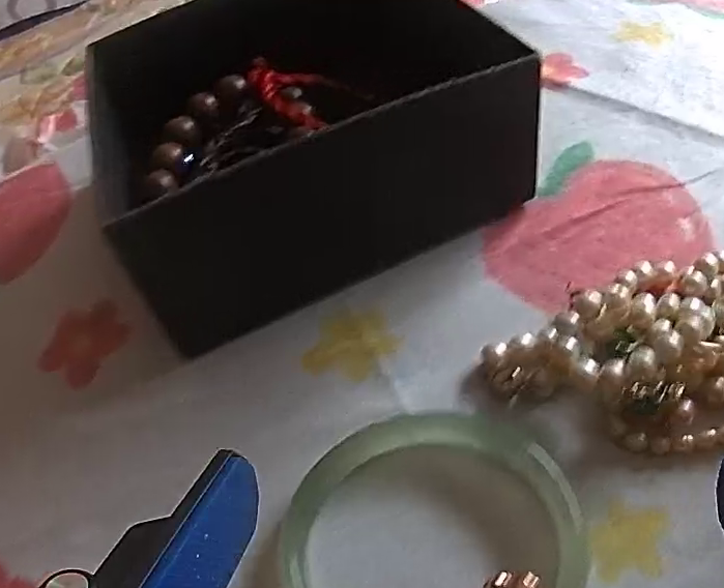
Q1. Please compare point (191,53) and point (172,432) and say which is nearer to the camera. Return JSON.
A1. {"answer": "point (172,432)"}

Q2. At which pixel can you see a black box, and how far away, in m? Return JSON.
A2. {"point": [314, 138], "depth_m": 0.154}

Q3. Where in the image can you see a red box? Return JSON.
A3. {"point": null}

